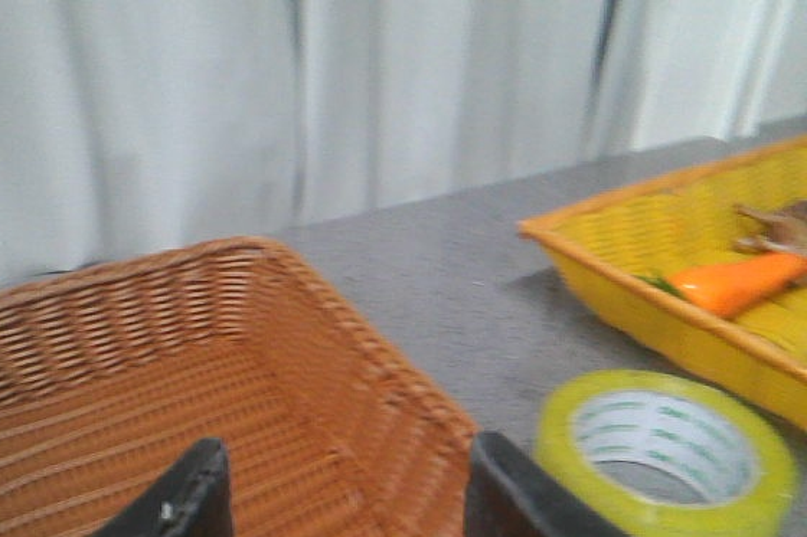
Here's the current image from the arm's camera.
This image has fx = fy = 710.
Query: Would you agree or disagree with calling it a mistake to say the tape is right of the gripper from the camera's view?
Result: disagree
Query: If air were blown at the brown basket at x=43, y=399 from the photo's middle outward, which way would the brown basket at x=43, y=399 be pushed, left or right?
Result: left
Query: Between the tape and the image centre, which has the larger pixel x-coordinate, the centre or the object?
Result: the object
